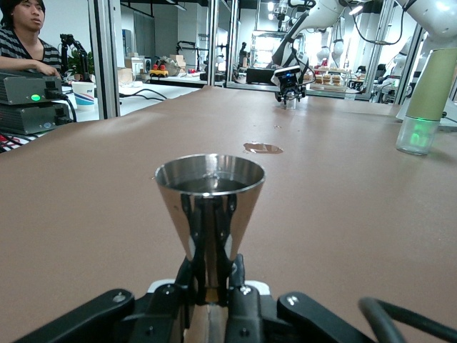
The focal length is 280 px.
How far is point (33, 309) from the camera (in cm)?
19.6
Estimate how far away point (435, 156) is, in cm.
65.2
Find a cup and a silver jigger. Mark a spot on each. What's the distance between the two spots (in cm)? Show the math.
Cup: at (83, 89), depth ≈ 89.0 cm
Silver jigger: at (215, 198), depth ≈ 9.6 cm
Offset across the image ≈ 55.1 cm
Depth offset = 89.0 − 9.6 = 79.4 cm
Total distance = √(offset across the image² + depth offset²) = √(55.1² + 79.4²) = 96.6 cm
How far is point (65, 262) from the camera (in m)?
0.242
